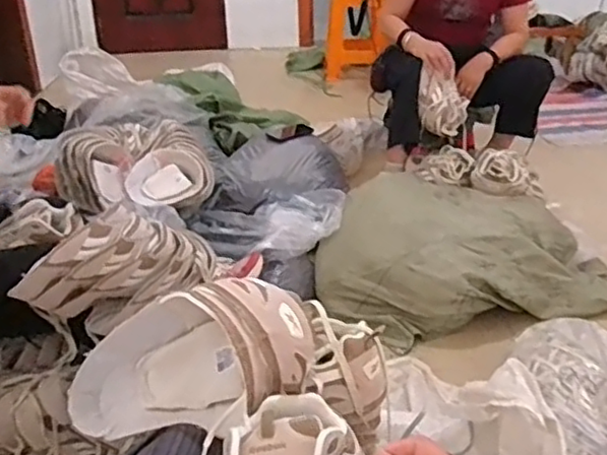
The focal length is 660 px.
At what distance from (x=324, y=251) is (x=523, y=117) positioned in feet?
2.855

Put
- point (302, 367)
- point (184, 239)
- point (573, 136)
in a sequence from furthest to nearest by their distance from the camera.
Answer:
point (573, 136) > point (184, 239) > point (302, 367)

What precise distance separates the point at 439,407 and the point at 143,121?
4.442ft

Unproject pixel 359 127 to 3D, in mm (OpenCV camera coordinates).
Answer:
(202, -361, 2382)

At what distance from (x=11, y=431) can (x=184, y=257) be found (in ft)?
1.254

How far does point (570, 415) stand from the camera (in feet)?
3.593

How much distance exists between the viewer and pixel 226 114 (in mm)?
2368

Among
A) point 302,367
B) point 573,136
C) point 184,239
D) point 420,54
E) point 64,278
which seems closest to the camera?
point 302,367

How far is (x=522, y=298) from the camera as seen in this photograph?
4.769ft

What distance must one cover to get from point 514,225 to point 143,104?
1.306m

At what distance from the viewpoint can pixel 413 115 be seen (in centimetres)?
191.3

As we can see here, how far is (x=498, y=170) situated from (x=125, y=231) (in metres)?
1.068

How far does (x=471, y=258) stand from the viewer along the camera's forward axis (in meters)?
1.469

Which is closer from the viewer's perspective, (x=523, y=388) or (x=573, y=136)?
(x=523, y=388)

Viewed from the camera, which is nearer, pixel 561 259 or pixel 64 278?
pixel 64 278

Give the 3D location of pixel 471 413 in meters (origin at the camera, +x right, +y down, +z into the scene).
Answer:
(0.286, 0.317, 1.123)

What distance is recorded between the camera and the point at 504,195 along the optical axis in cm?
175.1

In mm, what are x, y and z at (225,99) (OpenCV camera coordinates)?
(-304, -500, 2576)

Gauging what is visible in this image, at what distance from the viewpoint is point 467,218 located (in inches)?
63.21

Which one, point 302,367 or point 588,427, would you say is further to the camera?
point 588,427

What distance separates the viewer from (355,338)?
2.281 ft

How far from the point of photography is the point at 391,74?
209.7cm

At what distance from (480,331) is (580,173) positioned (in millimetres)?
961
